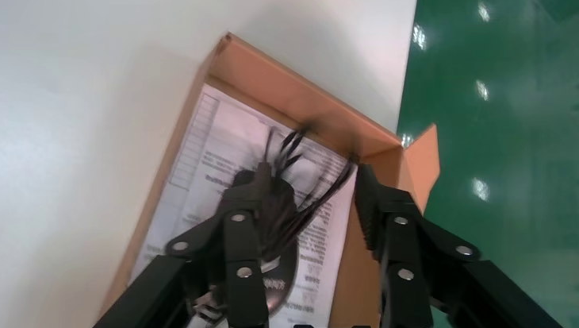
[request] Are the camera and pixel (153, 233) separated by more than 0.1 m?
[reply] yes
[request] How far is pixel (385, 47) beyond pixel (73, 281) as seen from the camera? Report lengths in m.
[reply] 0.177 m
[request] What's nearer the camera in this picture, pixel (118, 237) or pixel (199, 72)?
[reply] pixel (118, 237)
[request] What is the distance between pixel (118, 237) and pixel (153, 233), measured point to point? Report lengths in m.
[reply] 0.021 m
